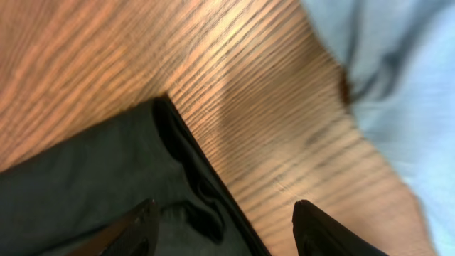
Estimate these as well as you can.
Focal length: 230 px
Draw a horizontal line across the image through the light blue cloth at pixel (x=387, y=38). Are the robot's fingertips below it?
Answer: Yes.
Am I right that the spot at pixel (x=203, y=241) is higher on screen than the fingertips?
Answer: No.
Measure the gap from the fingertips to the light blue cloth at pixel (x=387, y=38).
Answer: 11cm.
